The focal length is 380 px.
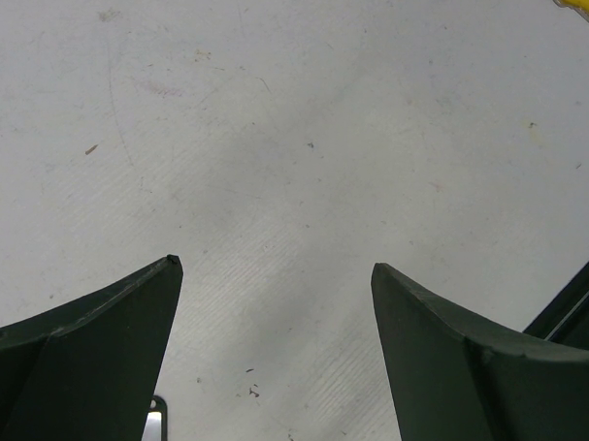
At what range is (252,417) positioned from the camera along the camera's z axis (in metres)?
0.277

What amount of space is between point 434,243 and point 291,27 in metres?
0.226

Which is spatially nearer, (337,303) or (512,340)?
(512,340)

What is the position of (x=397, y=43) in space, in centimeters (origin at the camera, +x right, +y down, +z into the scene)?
(9.1, -15.8, 34.0)

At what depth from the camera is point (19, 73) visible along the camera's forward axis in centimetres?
33.0

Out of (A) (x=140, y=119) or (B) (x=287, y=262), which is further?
(A) (x=140, y=119)

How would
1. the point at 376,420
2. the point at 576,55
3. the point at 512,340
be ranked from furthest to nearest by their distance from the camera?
the point at 576,55
the point at 376,420
the point at 512,340

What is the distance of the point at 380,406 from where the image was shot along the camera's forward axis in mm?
280

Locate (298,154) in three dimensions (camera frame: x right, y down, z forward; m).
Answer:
(0.003, -0.055, 0.318)

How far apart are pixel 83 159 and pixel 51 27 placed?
133 mm

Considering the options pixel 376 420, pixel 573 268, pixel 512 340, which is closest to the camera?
pixel 512 340

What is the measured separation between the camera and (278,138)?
321 millimetres

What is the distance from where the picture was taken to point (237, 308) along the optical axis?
0.293m

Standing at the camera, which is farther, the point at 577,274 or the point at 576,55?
the point at 576,55

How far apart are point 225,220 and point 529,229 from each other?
0.245 metres

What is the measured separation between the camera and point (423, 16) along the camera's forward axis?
0.346m

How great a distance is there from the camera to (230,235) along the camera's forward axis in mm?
304

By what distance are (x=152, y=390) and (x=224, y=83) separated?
0.271 m

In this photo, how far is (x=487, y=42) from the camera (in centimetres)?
34.2

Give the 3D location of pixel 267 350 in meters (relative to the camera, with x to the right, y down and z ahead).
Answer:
(-0.021, 0.098, 0.287)

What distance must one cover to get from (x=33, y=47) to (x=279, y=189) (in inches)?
10.18

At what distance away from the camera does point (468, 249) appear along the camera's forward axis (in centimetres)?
30.4

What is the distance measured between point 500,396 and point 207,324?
257 mm
